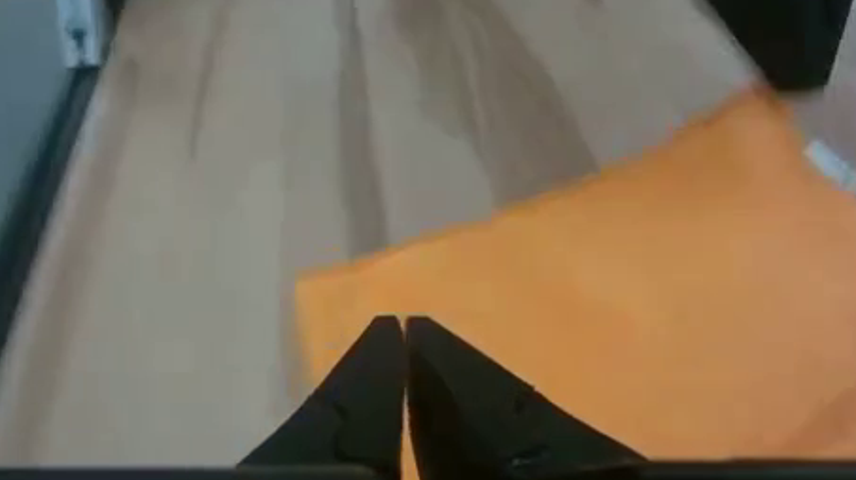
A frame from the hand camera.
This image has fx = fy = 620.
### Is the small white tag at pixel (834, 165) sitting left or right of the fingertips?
Right, I think.

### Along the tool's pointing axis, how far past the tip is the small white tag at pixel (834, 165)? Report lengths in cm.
14.1 centimeters or so.

